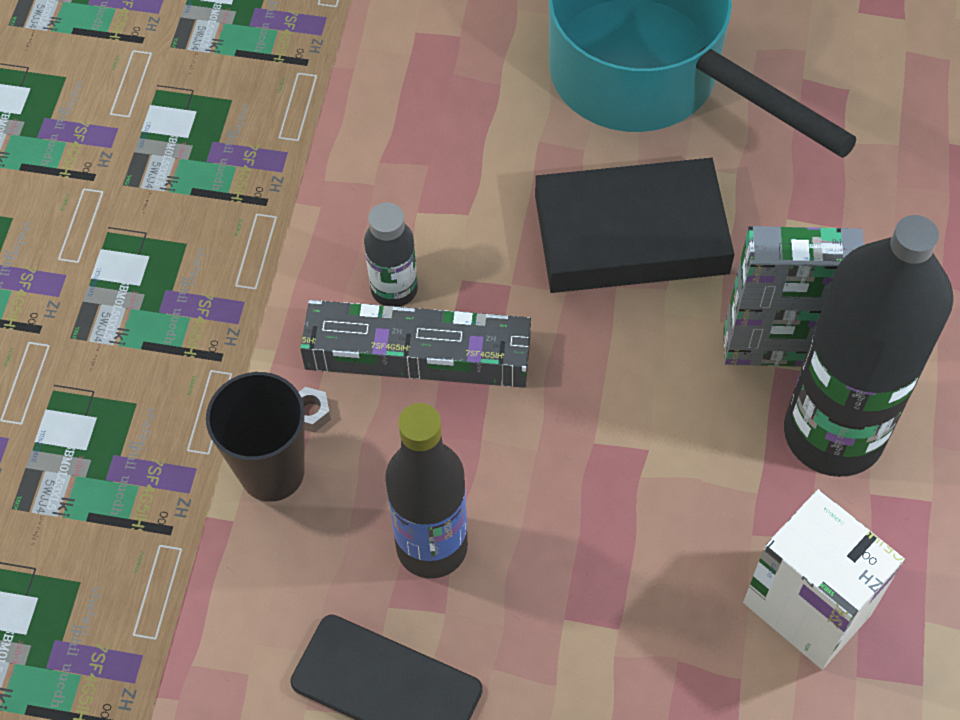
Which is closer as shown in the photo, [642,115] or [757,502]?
[757,502]

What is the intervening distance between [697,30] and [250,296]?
35.63 inches

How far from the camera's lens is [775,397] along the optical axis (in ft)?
4.597

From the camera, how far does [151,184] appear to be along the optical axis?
7.782 feet

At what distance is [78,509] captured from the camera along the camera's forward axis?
2125mm

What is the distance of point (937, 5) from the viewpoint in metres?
1.609

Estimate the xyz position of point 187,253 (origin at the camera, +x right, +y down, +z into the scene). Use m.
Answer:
(-0.421, -0.153, 2.314)

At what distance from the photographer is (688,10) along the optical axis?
159.2 centimetres

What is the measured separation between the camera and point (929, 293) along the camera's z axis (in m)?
1.142

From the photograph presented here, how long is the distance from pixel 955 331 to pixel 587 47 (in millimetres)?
451

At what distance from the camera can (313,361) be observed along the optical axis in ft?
4.605

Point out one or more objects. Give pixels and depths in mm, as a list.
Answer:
- box [821,578]: 1188 mm

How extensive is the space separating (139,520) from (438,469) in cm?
103.4

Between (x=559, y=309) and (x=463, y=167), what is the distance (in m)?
0.179

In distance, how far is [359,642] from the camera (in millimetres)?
1291

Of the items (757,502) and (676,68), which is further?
(676,68)

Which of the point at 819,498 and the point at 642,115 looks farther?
the point at 642,115

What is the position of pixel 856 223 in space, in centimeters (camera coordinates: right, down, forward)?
(34.8, -12.6, 148.6)
